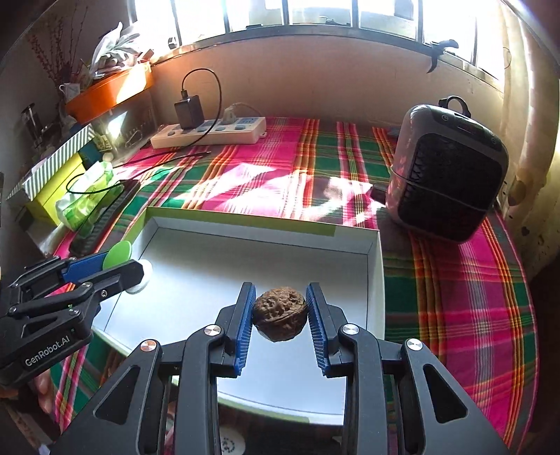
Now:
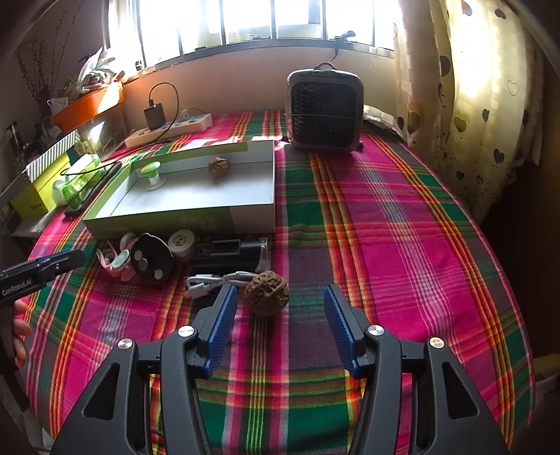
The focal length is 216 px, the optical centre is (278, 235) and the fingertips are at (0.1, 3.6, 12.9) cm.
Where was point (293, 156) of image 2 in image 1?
[389, 239]
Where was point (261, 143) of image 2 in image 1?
[355, 230]
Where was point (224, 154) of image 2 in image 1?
[297, 233]
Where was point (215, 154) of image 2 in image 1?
[281, 230]
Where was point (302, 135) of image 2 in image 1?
[409, 212]
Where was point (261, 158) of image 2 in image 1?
[352, 248]
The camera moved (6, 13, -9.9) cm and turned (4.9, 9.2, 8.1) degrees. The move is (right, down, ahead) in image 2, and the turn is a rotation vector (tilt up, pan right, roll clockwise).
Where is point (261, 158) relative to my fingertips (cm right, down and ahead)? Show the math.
Match in image 1: (352, 248)
Lens distortion: small
Corrected for the turn = (352, 248) rotated by (-4.9, -9.2, -8.1) degrees = (318, 258)
Shift in y = 258 − 158 = 100 px
Pixels from centre = 258 − 235 = 23 px
Depth = (focal length × move down − pixels from centre × move ahead) ÷ shift = (216 × 13 − 23 × (-9.9)) ÷ 100 = (2808 − (-227.7)) ÷ 100 = 3035.7 ÷ 100 = 30.4 cm
Right of the camera ≈ -2.5 cm
Down from the camera ≈ -11.3 cm
From the fingertips = (right, down, depth) − fingertips = (-2.5, -11.3, 30.4) − (0.1, 3.6, 12.9) = (-2.6, -14.9, 17.5) cm
Between the fingers? no
